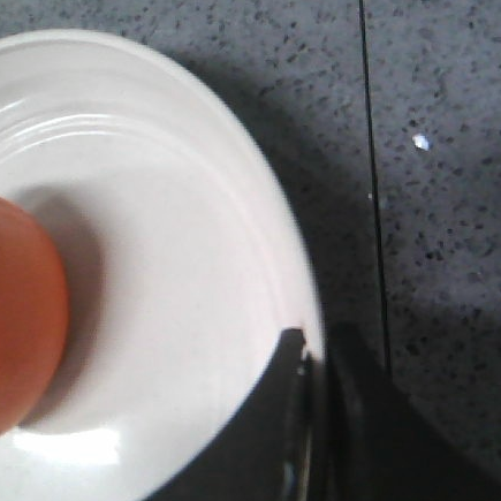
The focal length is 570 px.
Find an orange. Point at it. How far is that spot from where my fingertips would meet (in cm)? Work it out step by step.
Where the fingertips would meet: at (330, 370), depth ≈ 11.7 cm
Orange: at (8, 279), depth ≈ 13.8 cm
Forward = object depth − fingertip depth = 13.8 − 11.7 = 2.1 cm
Right of the fingertips ≈ -7.7 cm
Down from the fingertips ≈ -1.6 cm
Distance = √(forward² + right² + down²) = √(2.1² + (-7.7)² + (-1.6)²) = 8.1 cm
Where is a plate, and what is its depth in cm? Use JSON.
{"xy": [161, 205], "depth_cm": 15.8}
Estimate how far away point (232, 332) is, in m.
0.144
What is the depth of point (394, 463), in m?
0.068
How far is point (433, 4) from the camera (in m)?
0.159
